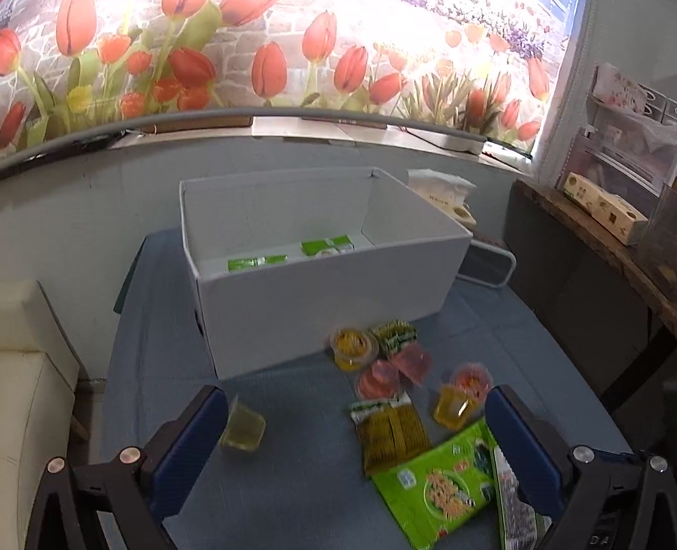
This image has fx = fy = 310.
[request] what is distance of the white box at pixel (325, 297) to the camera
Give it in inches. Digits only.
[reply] 11
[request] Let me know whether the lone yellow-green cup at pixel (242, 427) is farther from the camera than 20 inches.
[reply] nope
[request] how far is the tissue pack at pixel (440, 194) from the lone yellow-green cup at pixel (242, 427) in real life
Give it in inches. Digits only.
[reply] 17
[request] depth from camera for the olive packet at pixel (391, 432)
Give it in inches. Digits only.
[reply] 9
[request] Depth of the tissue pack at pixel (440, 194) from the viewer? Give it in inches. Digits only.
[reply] 19
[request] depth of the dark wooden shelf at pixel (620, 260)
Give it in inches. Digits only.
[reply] 17
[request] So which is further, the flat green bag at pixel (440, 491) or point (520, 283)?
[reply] point (520, 283)
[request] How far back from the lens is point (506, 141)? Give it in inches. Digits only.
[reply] 28
